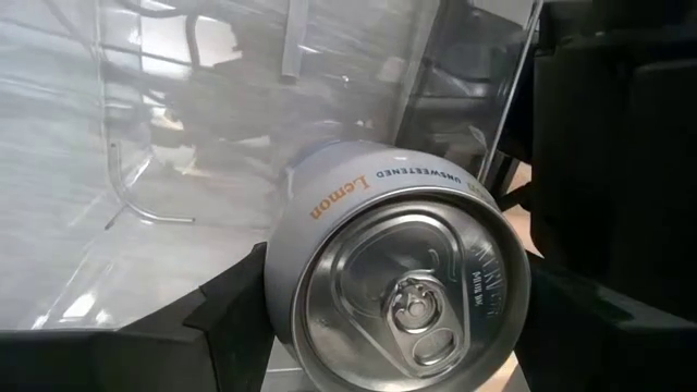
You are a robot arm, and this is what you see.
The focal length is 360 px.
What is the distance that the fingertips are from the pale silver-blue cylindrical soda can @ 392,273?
2.8 cm
